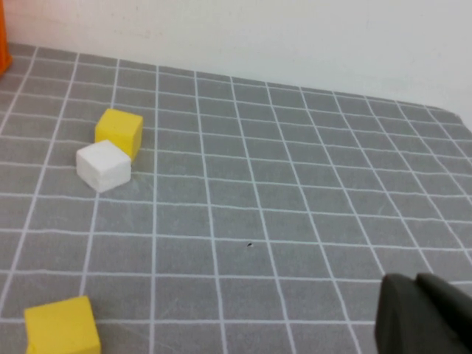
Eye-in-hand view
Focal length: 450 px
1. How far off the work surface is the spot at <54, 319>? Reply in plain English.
It's 3.5 cm up.
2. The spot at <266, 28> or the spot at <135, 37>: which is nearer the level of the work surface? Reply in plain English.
The spot at <135, 37> is lower.
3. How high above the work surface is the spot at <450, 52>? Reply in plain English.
It's 8.2 cm up.
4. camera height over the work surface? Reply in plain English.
It's 27.2 cm up.
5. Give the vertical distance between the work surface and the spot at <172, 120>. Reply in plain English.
It's 0.0 cm up.
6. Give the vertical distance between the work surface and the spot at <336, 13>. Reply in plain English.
It's 10.4 cm up.
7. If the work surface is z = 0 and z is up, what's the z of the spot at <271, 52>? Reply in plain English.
It's 4.2 cm up.
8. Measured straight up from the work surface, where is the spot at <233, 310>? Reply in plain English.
Its height is 0.0 cm.
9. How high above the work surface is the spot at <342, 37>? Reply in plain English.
It's 7.6 cm up.
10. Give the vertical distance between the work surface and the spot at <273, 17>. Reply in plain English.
It's 8.6 cm up.
